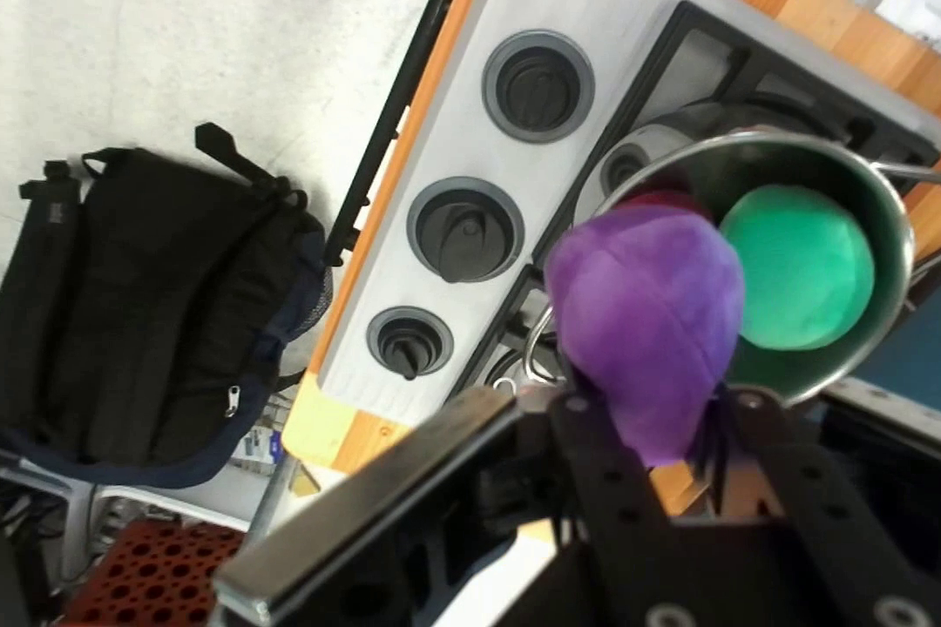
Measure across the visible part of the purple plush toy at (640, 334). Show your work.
Actual size ≈ 4.1 cm
Edges: (584, 373), (739, 267)
Size in pixels = sqrt((739 - 584)^2 + (373 - 267)^2) = 188 px
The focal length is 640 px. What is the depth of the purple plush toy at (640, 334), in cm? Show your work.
Depth = focal length * actual size / size in pixels = 640 * 4.1 / 188 = 14.0 cm
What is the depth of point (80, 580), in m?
0.98
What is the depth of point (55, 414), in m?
0.73
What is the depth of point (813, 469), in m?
0.10
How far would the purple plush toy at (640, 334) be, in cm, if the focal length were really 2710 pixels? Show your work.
Depth = focal length * actual size / size in pixels = 2710 * 4.1 / 188 = 59.1 cm
